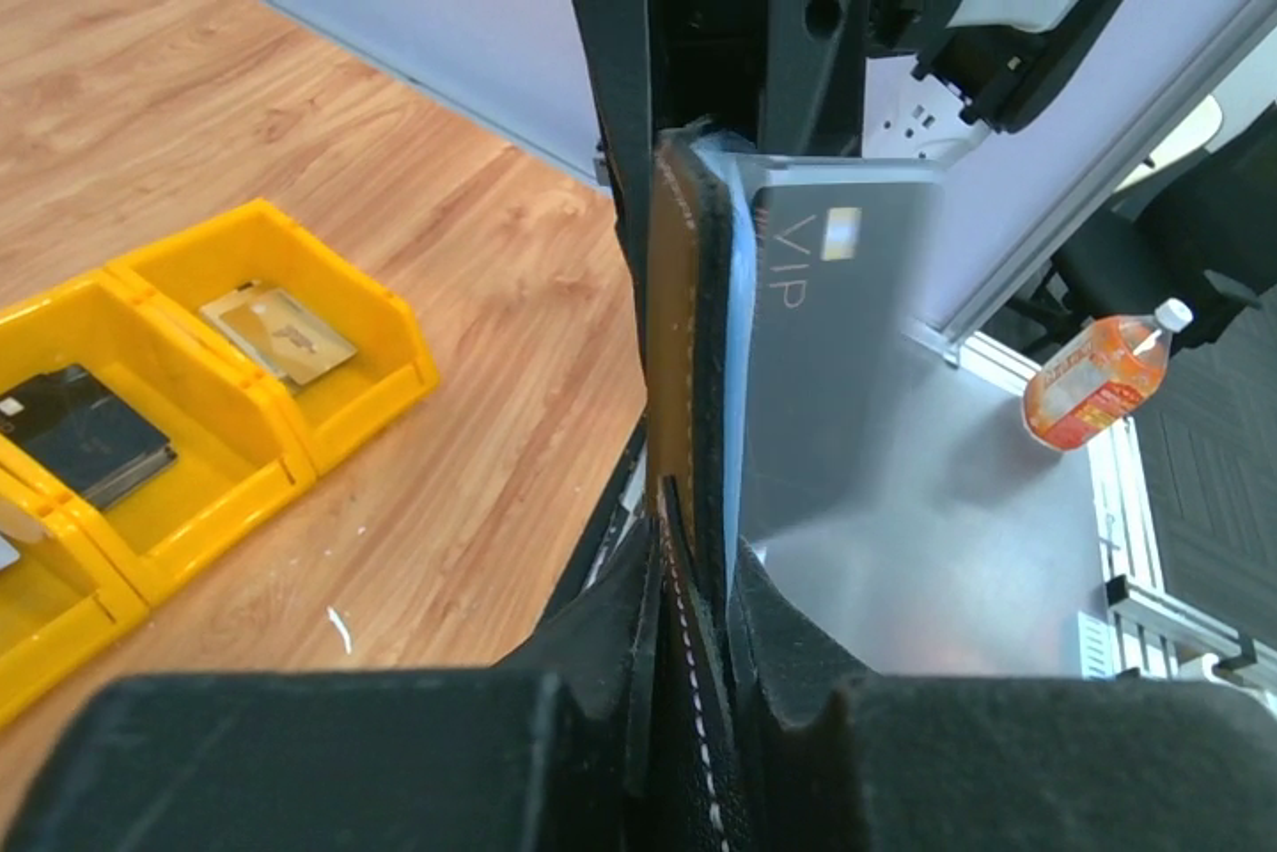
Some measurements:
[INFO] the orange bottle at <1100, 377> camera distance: 82.3 centimeters
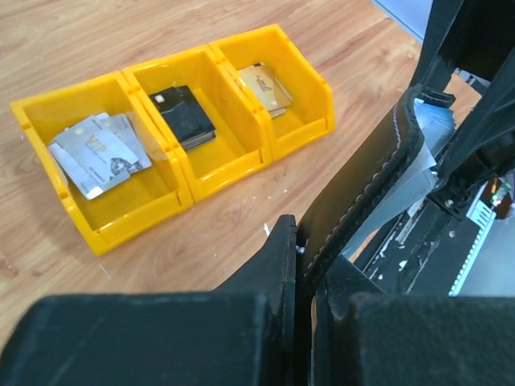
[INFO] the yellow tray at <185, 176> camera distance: 43.9 centimeters
